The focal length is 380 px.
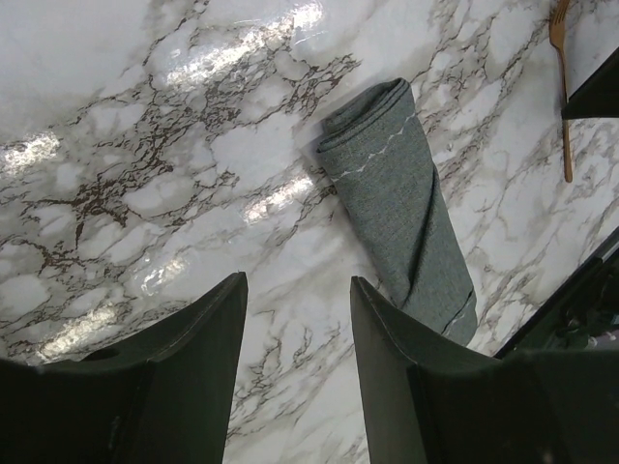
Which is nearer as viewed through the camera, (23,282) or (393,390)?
(393,390)

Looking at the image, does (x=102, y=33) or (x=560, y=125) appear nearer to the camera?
(x=102, y=33)

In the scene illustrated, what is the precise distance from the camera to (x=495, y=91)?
13.78 inches

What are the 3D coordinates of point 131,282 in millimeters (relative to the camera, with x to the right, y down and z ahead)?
(-111, 28, 231)

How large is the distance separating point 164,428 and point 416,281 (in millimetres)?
272

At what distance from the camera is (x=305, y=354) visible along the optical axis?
311 millimetres

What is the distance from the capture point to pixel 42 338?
21.4cm

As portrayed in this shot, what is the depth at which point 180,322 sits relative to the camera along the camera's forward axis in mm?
95

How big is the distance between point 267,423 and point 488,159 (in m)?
0.316

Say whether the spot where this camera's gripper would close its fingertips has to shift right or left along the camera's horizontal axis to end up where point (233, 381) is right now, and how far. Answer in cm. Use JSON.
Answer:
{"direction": "left", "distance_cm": 2.0}

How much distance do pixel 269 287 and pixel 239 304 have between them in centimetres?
14.5

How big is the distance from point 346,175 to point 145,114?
12.9 cm

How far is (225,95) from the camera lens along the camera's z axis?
0.761ft

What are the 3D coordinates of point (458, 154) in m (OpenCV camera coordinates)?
(0.134, -0.075, 0.345)

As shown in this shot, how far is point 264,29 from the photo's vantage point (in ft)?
0.768

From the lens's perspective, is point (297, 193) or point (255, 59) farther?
point (297, 193)

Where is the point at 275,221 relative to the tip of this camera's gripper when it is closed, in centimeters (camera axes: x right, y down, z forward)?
(-2.0, -2.9, 12.0)

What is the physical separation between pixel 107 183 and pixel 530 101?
0.390 m

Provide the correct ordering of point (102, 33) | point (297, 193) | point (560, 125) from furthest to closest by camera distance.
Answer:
point (560, 125) → point (297, 193) → point (102, 33)

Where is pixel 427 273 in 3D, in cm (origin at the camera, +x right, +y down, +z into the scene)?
(9.7, 3.1, 31.9)

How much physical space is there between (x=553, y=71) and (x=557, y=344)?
14.46 inches

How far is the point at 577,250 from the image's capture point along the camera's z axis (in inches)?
19.77

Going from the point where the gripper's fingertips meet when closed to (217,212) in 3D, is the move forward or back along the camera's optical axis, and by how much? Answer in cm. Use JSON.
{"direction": "forward", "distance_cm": 9.8}

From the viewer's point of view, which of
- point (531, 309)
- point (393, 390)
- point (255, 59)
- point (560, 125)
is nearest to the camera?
point (393, 390)

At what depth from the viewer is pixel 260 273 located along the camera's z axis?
10.76 inches

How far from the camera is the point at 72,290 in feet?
0.706

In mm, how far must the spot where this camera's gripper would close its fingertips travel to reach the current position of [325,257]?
150
